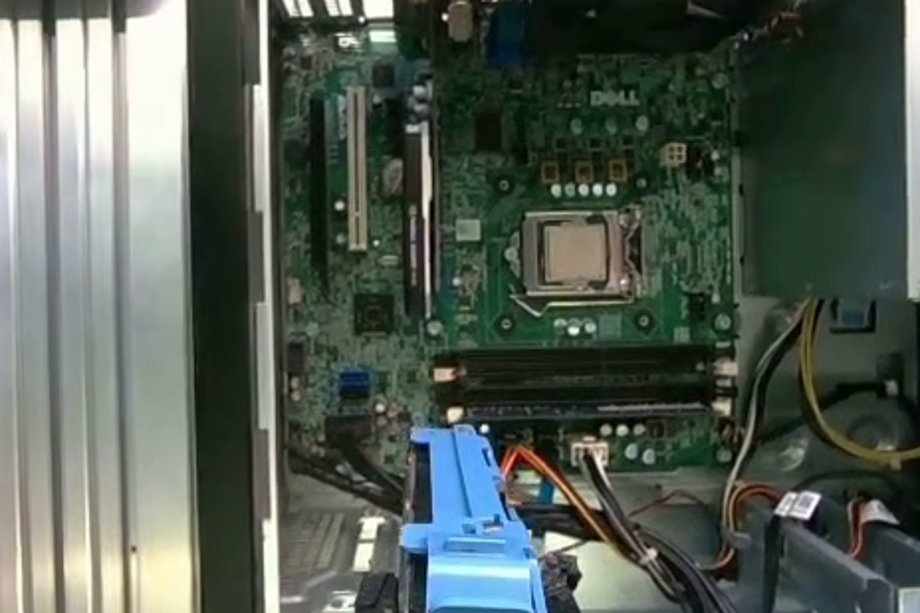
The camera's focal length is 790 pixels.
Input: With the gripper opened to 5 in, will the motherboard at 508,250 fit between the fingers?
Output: no
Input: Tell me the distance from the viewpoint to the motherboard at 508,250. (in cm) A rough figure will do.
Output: 42
